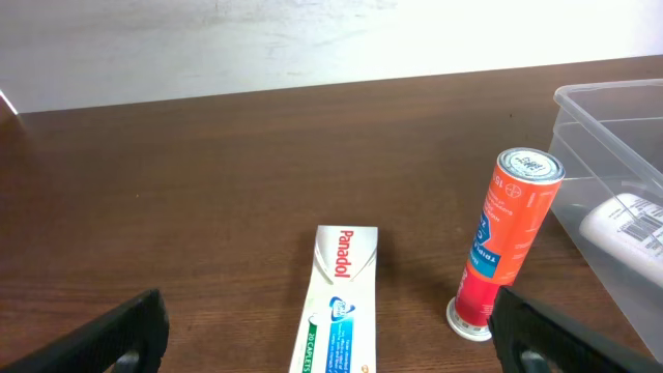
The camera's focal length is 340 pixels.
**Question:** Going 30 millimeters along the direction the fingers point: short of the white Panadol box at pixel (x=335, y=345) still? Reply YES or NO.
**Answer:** YES

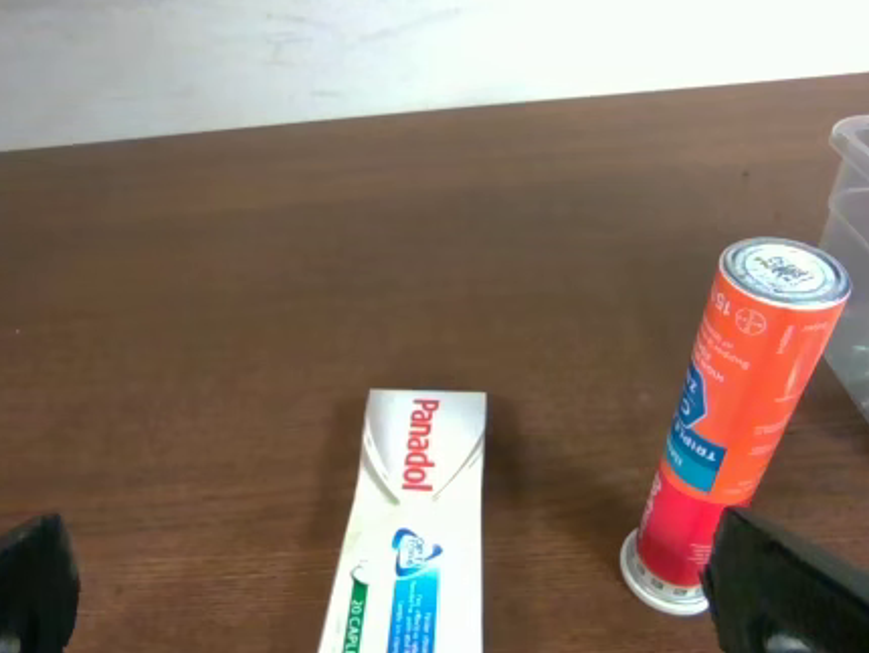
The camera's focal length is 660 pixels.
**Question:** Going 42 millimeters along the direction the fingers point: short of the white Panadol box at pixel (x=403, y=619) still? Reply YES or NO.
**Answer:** YES

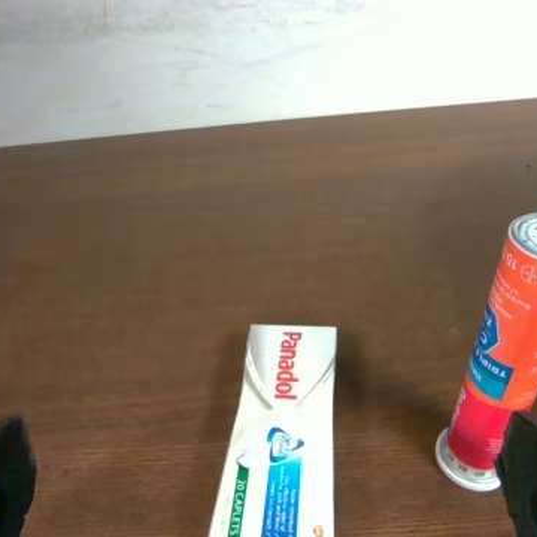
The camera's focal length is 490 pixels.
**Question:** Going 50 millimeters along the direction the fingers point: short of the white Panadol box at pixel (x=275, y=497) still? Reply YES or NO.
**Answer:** YES

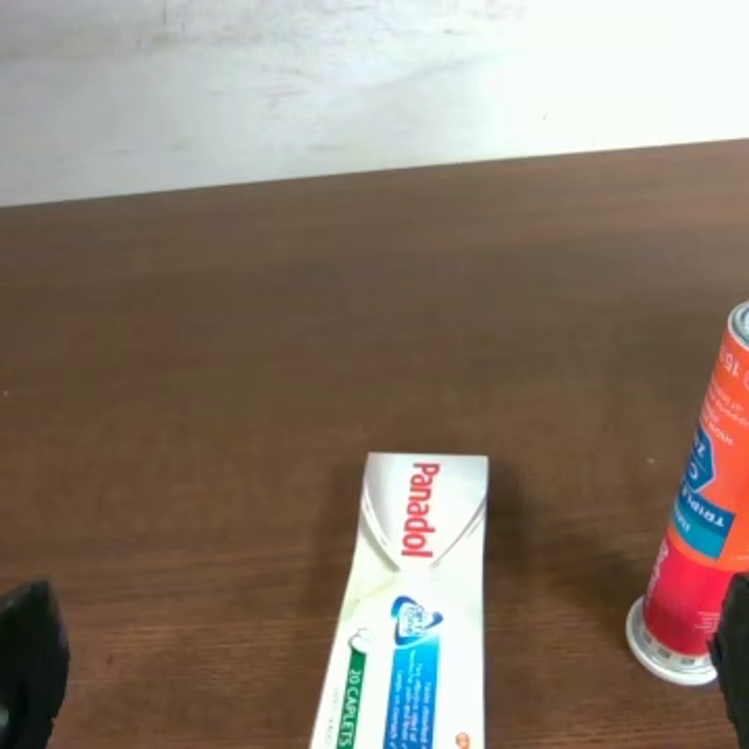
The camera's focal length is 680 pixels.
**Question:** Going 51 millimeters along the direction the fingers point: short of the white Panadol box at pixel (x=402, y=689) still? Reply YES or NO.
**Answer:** YES

